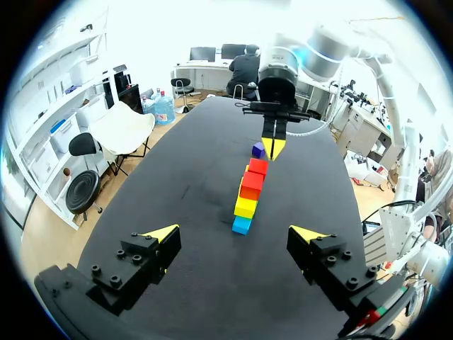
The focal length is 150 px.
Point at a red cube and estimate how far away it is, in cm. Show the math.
Position in the image: (252, 180)
Edges: (248, 198), (254, 173)
Apparent size = √((254 − 248)² + (198 − 173)²) = 26 px
Actual size ≈ 4.0 cm
Distance from the camera = focal length × actual size ÷ apparent size = 150 × 4.0 ÷ 26 = 23.1 cm
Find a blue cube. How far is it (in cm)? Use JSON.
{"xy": [241, 224], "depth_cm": 26.4}
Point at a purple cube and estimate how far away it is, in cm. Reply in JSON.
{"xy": [258, 151], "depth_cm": 42.6}
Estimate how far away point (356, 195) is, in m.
1.337
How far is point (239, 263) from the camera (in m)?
0.240
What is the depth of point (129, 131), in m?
1.048
